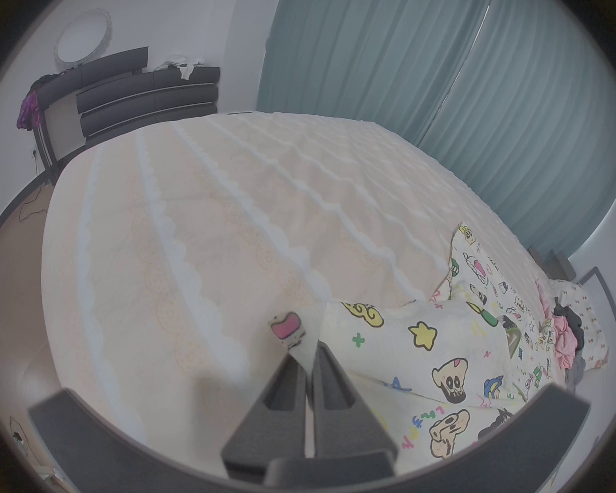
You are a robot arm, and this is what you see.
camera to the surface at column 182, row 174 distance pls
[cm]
17.4
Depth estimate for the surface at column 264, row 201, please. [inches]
7.0
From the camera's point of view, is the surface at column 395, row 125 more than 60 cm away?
yes
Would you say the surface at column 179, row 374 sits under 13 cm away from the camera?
yes
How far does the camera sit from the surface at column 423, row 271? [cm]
17.9
